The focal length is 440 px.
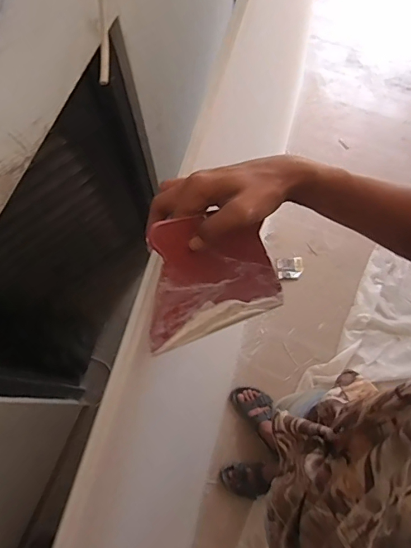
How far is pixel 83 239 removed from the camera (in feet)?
4.66

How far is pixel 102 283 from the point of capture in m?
1.47

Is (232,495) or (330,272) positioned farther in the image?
(330,272)

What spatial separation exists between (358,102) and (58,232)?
56.51 inches

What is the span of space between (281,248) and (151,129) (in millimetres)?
749

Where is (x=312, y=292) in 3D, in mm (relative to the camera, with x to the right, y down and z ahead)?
(408, 71, 1658)

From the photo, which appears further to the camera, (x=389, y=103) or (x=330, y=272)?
(x=389, y=103)

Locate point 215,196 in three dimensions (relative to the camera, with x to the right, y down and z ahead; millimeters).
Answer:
(9, -71, 398)

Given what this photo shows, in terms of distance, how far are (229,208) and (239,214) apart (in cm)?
1.0

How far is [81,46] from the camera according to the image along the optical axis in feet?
2.29

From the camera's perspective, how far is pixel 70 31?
66.5 cm

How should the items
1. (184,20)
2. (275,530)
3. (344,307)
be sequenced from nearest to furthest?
(275,530)
(184,20)
(344,307)

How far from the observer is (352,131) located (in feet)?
6.16

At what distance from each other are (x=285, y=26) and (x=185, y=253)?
153.8cm

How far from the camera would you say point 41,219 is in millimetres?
1338

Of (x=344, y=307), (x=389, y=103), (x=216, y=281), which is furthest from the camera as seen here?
(x=389, y=103)

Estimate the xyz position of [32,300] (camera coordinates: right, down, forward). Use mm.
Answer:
(-538, 83, 1361)

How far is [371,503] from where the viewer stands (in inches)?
13.42

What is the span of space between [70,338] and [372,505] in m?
1.22

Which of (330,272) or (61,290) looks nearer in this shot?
(61,290)

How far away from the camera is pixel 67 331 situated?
4.637 ft

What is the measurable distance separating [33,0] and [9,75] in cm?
10.2

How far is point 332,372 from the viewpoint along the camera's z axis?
152.0 centimetres
